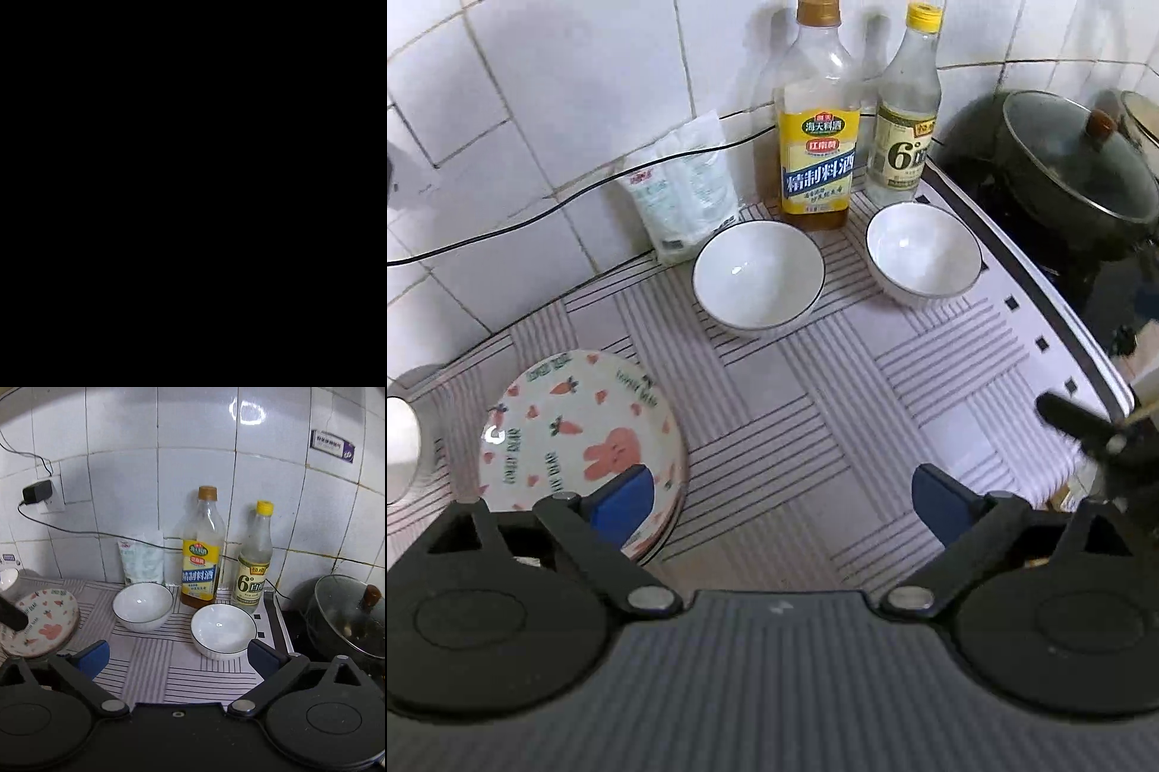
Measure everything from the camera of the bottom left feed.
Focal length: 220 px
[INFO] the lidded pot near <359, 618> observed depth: 41 cm
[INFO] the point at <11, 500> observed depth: 41 cm
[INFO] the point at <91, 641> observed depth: 38 cm
